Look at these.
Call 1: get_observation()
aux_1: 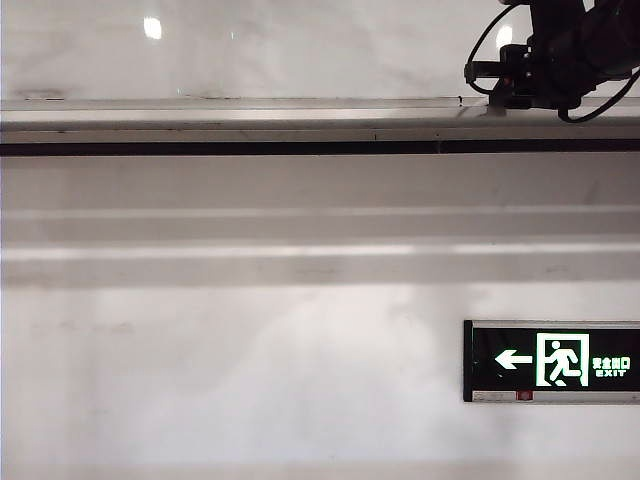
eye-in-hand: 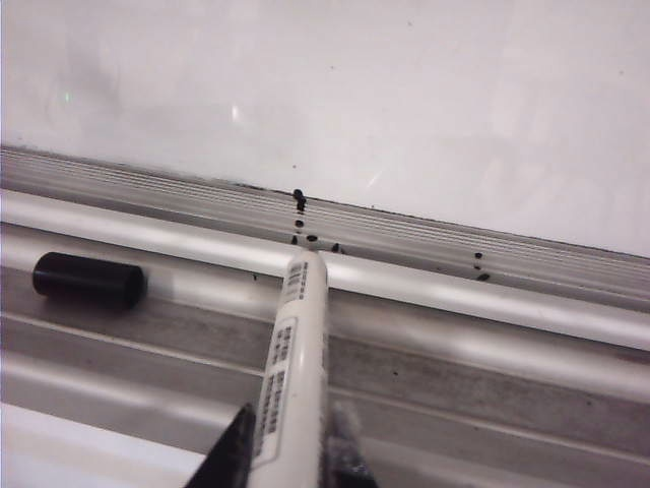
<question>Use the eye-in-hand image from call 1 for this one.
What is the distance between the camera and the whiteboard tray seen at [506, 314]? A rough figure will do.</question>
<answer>16cm.</answer>
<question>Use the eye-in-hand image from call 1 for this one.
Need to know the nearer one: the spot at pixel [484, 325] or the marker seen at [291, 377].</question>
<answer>The marker seen at [291, 377].</answer>
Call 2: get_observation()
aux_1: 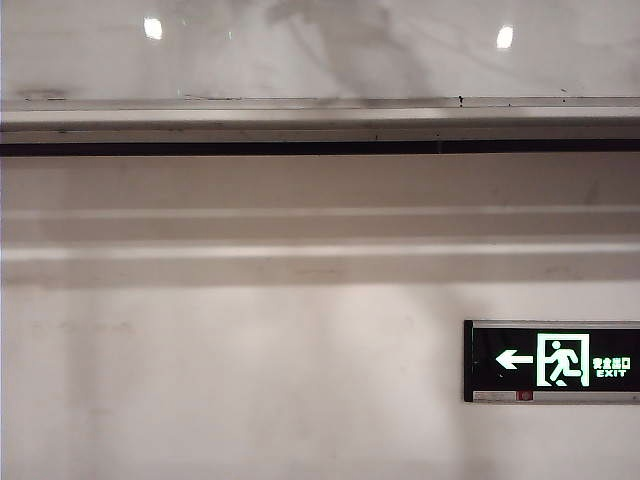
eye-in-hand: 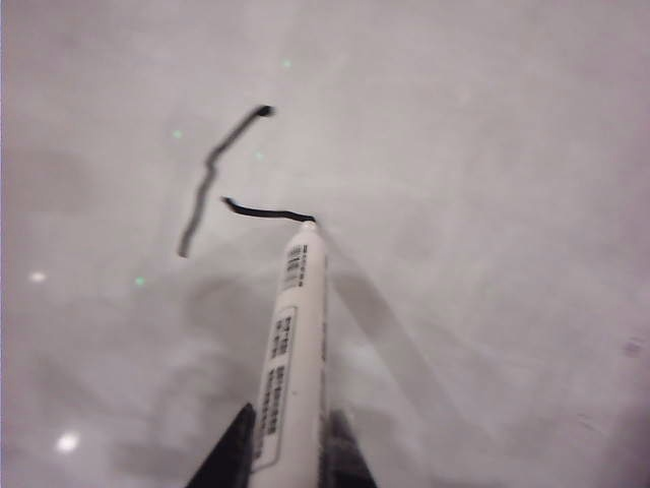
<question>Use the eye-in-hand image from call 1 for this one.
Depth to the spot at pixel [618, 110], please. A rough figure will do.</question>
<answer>13cm.</answer>
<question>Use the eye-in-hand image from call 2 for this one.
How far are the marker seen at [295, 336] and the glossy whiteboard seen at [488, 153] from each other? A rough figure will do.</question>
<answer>10cm.</answer>
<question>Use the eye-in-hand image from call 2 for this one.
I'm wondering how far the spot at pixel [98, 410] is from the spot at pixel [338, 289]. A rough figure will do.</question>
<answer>14cm.</answer>
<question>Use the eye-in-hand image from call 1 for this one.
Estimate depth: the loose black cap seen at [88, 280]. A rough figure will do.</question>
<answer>16cm.</answer>
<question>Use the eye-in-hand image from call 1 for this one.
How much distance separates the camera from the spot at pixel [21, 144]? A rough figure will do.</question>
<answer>18cm.</answer>
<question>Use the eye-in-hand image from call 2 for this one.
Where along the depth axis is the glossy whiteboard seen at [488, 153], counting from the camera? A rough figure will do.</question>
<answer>16cm.</answer>
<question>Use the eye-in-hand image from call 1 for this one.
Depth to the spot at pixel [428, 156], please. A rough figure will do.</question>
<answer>15cm.</answer>
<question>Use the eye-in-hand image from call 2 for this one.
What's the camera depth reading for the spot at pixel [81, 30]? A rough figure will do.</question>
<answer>17cm.</answer>
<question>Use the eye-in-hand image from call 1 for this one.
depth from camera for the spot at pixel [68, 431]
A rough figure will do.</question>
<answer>12cm.</answer>
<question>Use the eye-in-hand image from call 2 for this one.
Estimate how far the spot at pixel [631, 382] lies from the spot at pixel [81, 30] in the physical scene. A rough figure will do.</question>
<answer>25cm.</answer>
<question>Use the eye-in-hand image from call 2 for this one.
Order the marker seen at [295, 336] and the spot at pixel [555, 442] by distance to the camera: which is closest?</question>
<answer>The marker seen at [295, 336].</answer>
